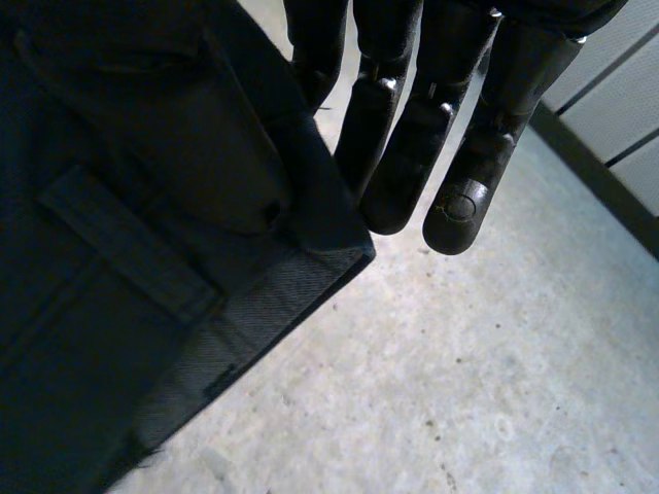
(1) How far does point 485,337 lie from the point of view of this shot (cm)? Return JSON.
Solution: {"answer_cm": 73.1}
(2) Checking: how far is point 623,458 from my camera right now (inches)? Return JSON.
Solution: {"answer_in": 28.7}
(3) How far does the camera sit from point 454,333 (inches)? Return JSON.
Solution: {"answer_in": 27.6}
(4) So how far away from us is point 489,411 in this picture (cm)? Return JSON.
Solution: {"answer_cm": 64.8}
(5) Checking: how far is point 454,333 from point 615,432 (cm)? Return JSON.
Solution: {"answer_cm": 38.0}
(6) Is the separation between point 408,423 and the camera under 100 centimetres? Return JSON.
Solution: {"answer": true}
